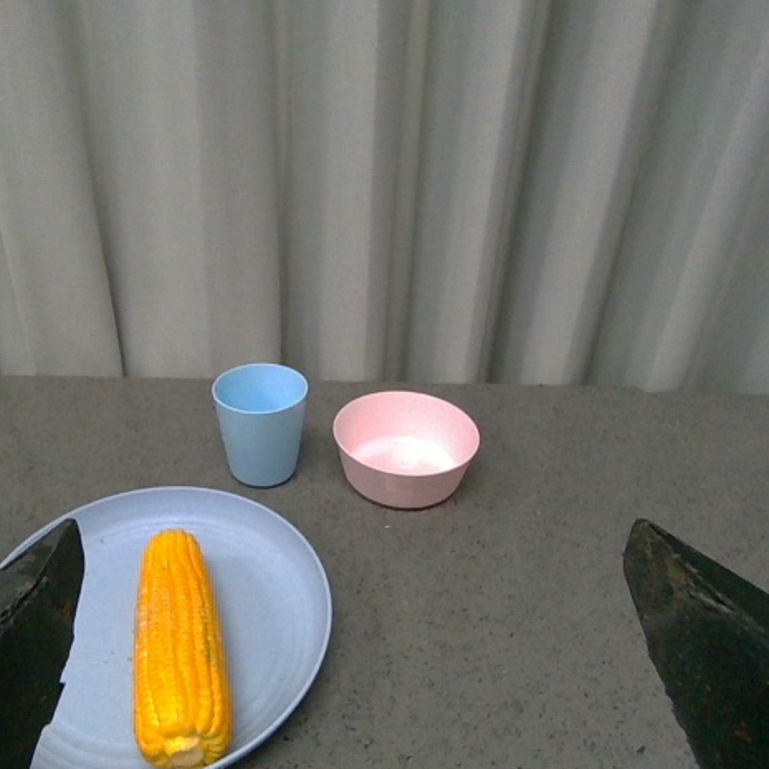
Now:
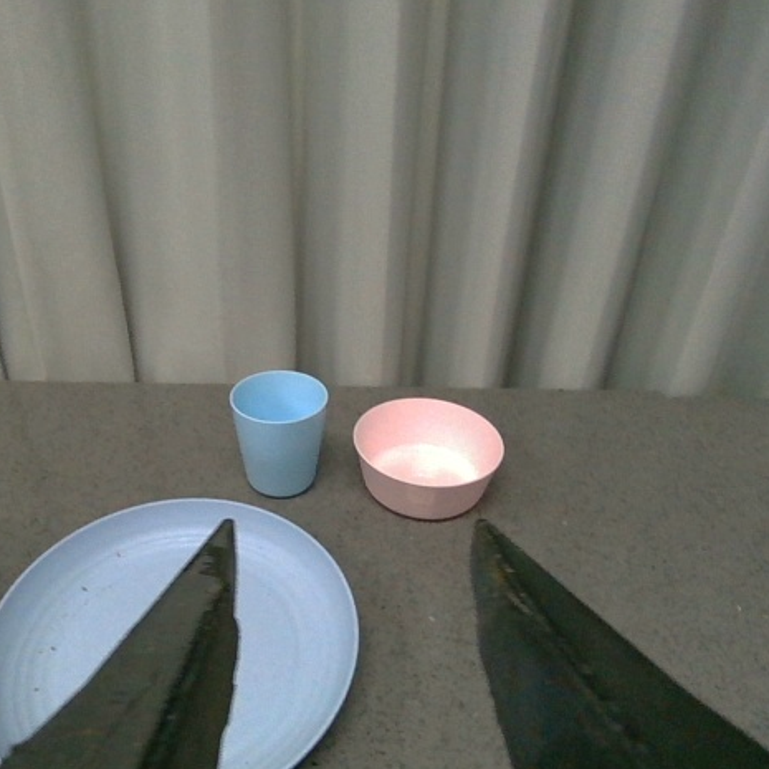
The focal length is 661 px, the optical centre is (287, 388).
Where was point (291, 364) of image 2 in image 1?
[276, 359]
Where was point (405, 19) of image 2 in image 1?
[385, 20]
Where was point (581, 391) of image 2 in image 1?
[560, 386]
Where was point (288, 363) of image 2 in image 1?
[273, 357]
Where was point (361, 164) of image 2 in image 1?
[343, 162]
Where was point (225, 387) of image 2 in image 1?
[210, 381]
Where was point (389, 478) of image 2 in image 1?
[368, 469]
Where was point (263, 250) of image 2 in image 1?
[248, 246]
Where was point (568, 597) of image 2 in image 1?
on the gripper
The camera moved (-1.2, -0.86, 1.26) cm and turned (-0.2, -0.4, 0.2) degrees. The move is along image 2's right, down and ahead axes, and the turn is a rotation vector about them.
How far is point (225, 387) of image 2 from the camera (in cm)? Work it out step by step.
Same point in image 1: (210, 381)
Lens distortion: small
Without the rotation = (210, 381) rotated by (0.2, 0.4, -0.2) degrees = (215, 379)
Disparity in x = 215 - 225 = -10 px
Pixels from centre = 215 - 287 = -72 px
Depth = (focal length · move right - pixels from centre · move ahead) / disparity = (661 · (-1.2) - (-72) · 1.26) / (-10) = (-793.2 - (-90.72)) / (-10) = -702.48 / (-10) = 70.2 cm
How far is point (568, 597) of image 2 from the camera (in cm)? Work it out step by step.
Same point in image 1: it moves with the camera, so can't triangulate
Estimated depth ≈ 8.1 cm
